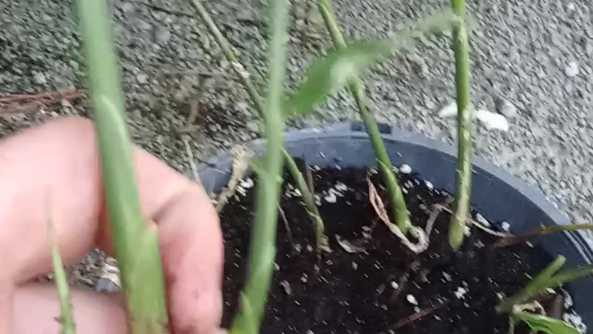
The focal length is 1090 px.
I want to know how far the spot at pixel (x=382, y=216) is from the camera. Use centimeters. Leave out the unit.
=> 60.8
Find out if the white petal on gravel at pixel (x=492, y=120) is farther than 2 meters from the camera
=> no
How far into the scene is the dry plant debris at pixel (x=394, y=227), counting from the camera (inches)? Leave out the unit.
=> 23.7
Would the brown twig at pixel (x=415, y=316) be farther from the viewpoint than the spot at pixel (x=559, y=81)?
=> no
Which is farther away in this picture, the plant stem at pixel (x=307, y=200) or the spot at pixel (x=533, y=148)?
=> spot at pixel (x=533, y=148)
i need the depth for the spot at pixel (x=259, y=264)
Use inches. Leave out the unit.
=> 17.0
